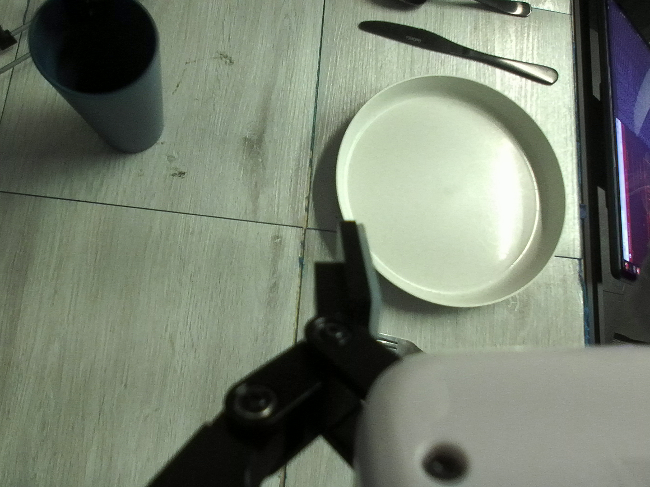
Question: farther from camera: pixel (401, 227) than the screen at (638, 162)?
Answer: no

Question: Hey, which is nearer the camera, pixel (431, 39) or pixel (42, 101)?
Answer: It looks like pixel (42, 101) is nearer.

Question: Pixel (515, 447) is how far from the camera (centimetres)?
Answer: 6.7 centimeters, roughly.

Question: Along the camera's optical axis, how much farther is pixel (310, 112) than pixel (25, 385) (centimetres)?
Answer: My estimate is 10.3 centimeters.

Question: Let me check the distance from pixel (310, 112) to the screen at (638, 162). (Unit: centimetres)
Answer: About 40.3 centimeters.

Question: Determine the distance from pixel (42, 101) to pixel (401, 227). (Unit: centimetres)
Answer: The distance is about 38.6 centimeters.

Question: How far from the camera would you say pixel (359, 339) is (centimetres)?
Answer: Its depth is about 10.3 centimeters.

